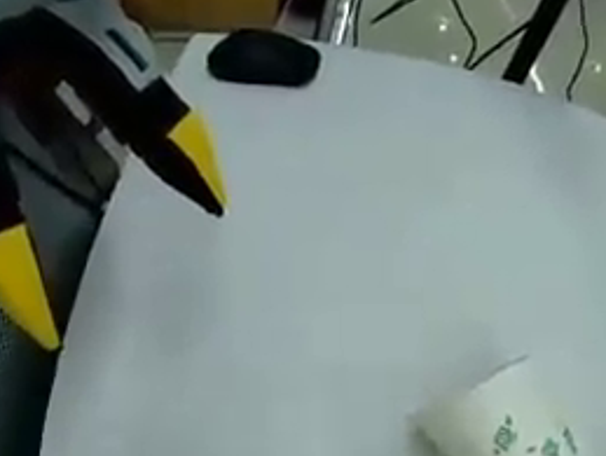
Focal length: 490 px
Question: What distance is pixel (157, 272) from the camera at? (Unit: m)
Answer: 0.296

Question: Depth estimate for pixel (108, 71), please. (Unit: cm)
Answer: 19.4

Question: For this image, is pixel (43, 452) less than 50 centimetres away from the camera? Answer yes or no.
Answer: Yes

